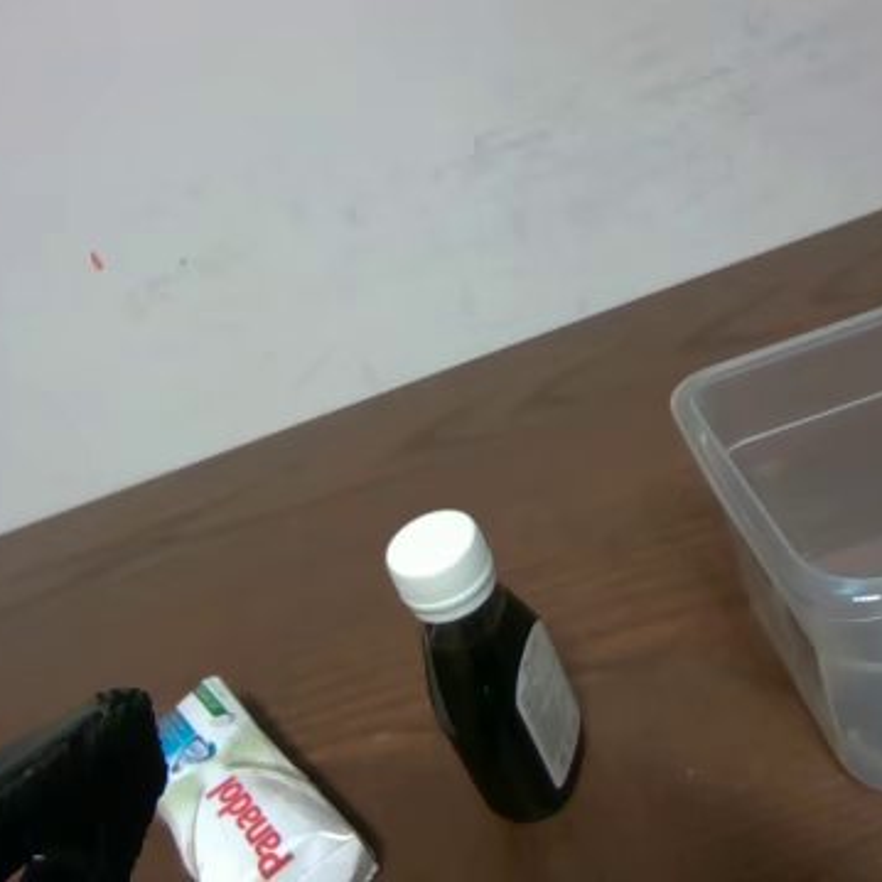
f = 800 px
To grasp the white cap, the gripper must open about 1.1in.
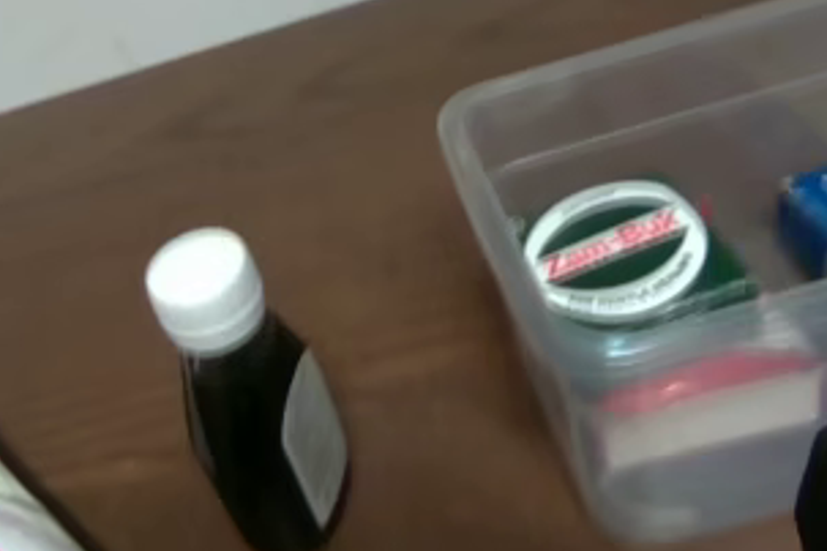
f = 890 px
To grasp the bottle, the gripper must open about 1.7in.
